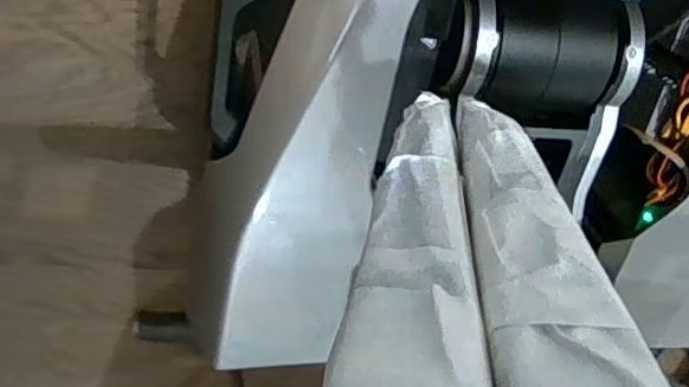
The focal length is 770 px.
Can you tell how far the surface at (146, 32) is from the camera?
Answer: 79.2 cm.
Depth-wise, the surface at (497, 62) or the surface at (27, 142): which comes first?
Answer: The surface at (497, 62).
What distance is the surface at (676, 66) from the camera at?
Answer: 71.4 cm.
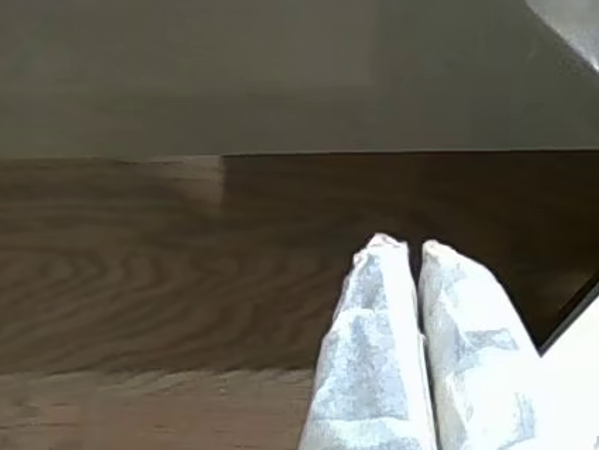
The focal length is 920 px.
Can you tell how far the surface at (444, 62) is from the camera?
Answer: 34.0 cm.
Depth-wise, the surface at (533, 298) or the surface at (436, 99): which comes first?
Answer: The surface at (436, 99).
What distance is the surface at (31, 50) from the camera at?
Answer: 32.3 cm.
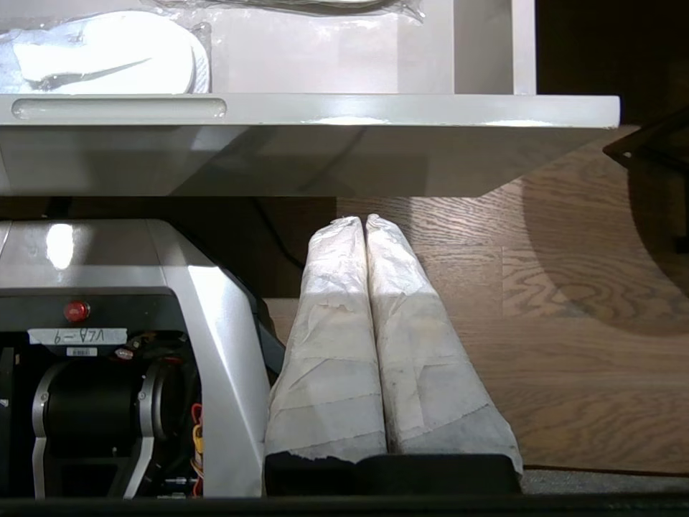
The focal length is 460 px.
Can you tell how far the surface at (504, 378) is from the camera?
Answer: 83.5 cm.
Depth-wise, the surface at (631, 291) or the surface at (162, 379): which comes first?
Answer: The surface at (162, 379).
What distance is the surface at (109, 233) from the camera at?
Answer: 58.6 cm.
